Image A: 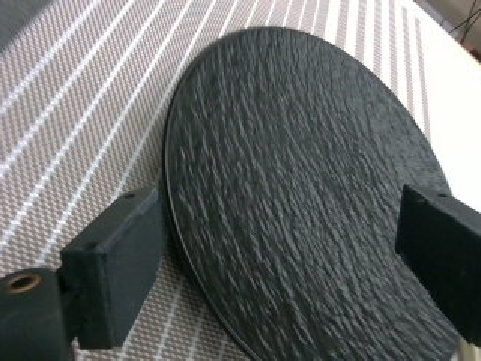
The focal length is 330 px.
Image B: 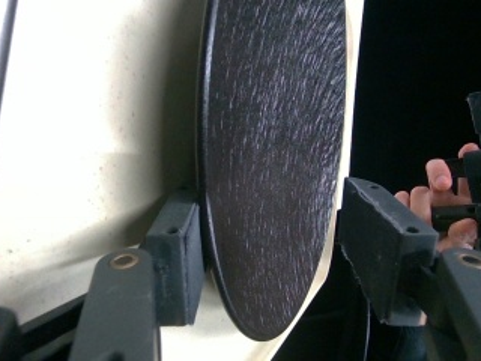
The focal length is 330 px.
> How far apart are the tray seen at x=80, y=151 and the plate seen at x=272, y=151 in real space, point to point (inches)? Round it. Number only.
4
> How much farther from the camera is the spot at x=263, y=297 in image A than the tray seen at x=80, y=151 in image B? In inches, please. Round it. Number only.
2
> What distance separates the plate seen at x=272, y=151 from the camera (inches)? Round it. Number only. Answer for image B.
7
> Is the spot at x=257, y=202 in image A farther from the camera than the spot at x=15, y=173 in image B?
yep
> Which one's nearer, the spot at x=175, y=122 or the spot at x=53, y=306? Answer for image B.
spot at x=53, y=306
